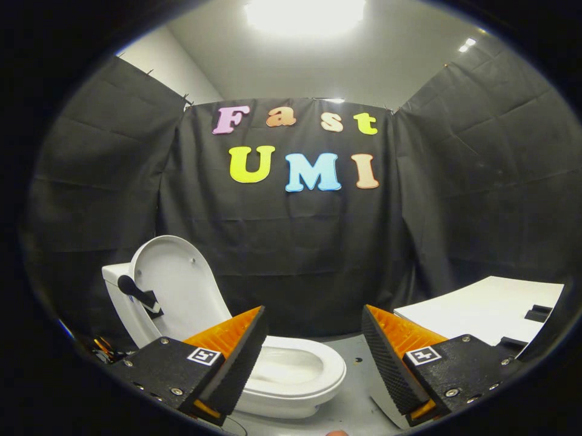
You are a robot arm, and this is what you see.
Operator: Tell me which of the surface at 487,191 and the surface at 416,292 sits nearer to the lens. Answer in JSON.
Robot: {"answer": "surface at 487,191"}
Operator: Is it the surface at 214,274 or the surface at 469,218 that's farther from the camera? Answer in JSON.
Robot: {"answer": "surface at 214,274"}
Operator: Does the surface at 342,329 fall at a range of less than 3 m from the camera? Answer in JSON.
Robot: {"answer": true}
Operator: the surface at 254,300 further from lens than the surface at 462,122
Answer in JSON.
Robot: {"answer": true}
